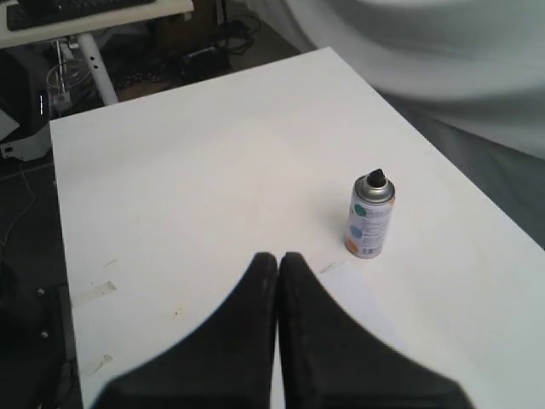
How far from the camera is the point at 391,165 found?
799mm

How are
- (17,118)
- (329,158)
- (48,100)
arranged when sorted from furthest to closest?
(48,100) → (17,118) → (329,158)

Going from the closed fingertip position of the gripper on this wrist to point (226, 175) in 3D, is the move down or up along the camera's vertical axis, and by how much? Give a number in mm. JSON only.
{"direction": "up", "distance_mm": 58}

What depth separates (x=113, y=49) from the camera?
8.978 ft

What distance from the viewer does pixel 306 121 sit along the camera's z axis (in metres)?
0.904

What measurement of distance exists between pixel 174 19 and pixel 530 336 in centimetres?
242.7

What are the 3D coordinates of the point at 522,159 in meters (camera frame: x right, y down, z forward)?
(0.562, -0.062, 0.951)

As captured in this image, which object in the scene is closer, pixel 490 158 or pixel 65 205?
pixel 65 205

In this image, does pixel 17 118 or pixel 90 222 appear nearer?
pixel 90 222

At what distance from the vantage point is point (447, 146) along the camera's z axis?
3.774ft

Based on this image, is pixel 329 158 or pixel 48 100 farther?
pixel 48 100

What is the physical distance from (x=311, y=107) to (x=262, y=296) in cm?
87.4

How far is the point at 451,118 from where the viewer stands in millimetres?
1088

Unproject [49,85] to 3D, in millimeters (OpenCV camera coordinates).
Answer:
(-1297, -595, 2476)

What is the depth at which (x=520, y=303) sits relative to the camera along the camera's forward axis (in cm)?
60.1

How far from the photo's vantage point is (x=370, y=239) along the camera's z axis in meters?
0.626

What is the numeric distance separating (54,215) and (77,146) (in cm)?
115.0

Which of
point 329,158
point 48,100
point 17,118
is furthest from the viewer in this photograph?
point 48,100

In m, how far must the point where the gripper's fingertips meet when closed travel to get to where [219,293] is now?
0.536

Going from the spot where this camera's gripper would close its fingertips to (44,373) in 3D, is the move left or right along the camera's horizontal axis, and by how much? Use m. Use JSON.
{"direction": "left", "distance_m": 0.298}

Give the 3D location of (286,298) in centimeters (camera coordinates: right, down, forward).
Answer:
(0.3, 2.4, 9.2)

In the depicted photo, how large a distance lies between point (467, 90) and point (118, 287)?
0.864 m

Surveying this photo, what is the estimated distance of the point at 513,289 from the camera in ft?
2.022

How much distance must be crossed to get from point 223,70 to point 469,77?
5.857ft

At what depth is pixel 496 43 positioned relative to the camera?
0.908m

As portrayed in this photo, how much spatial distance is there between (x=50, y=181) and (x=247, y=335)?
7.244ft

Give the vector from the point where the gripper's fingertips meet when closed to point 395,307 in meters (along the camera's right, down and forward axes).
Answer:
(0.176, 0.138, 0.486)
